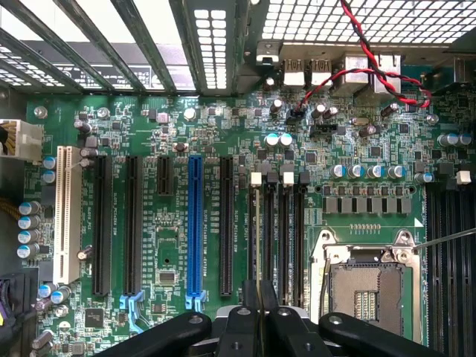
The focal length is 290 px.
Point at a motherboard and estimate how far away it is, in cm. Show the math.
Location: (177, 198)
Endpoints: (29, 226), (425, 218)
Size in the image = sqrt((425 - 29)**2 + (226 - 218)**2) = 396 px
Actual size ~ 27.0 cm
Depth = focal length * actual size / size in the image = 290 * 27.0 / 396 = 19.8 cm
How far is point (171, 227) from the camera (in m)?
0.199
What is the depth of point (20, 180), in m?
0.194
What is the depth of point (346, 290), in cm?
20.0
